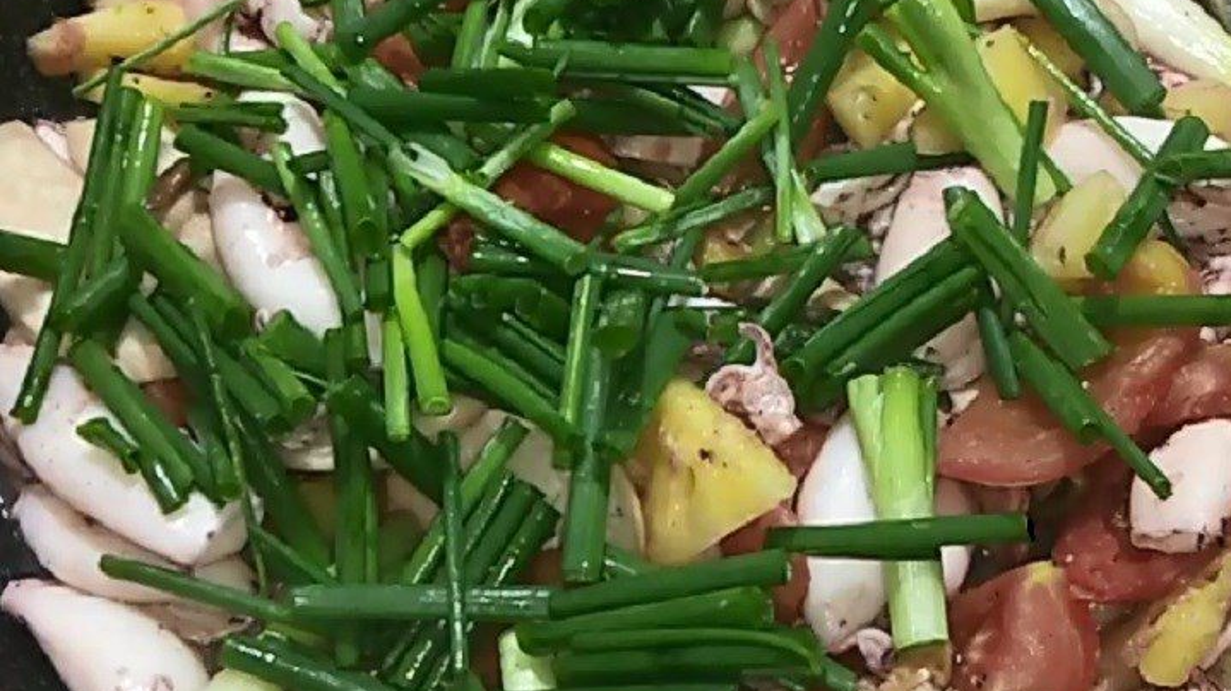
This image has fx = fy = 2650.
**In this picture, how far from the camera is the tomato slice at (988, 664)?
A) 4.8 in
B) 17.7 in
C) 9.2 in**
B

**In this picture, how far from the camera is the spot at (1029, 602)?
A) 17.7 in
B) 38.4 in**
A

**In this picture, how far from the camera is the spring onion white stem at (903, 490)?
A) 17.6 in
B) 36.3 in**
A

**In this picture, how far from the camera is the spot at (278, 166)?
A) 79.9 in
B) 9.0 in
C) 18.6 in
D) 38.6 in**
C

